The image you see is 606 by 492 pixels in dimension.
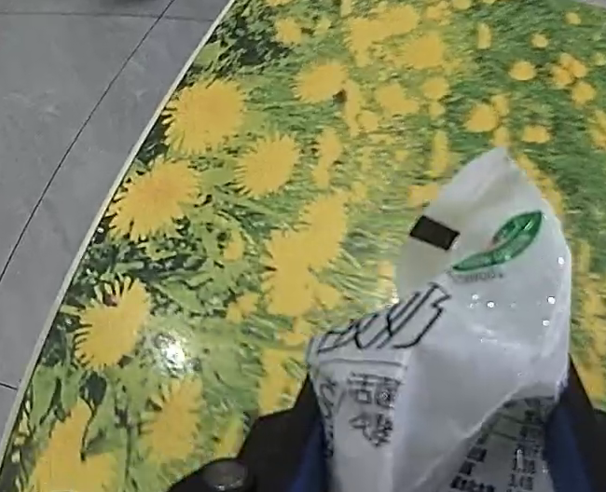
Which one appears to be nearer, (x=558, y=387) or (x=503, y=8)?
(x=558, y=387)

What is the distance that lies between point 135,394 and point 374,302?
73 mm

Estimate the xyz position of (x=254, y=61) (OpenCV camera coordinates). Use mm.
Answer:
(-23, -77, 236)

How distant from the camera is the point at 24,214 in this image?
2.596ft

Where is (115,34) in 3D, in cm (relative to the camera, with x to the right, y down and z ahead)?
(-40.1, -41.3, 107.2)

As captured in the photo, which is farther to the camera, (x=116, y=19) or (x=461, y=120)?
(x=116, y=19)

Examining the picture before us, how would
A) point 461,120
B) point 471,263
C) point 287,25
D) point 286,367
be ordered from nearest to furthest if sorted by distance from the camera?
1. point 471,263
2. point 286,367
3. point 461,120
4. point 287,25

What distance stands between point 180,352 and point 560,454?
10.5 centimetres

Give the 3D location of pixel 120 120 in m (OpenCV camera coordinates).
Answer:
(-0.312, -0.200, 0.911)

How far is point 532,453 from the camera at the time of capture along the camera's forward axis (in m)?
0.093

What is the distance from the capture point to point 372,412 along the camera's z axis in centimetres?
8.5

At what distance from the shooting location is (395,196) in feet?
0.622

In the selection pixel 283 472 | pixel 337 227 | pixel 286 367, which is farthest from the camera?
pixel 337 227

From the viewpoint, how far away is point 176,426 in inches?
5.67

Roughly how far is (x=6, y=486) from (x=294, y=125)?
157 millimetres

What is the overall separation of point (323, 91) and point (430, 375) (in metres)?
0.159

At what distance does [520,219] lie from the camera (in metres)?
0.105

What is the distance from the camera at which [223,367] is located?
0.154 meters

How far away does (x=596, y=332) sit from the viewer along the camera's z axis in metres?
0.155

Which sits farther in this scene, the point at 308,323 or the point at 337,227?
the point at 337,227

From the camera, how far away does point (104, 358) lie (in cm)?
15.6

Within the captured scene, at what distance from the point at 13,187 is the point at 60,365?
785mm

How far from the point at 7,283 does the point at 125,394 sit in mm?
676
